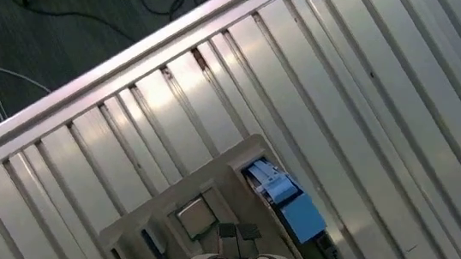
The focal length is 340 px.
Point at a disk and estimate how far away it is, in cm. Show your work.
Location: (304, 219)
Endpoints: (292, 201), (314, 236)
Size in pixels = √((314 - 292)² + (236 - 201)²) = 41 px
Actual size ≈ 2.7 cm
Distance = focal length × actual size / size in pixels = 340 × 2.7 / 41 = 22.4 cm
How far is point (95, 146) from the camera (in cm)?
37.4
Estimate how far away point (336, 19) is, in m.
0.394
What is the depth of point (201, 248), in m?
0.356
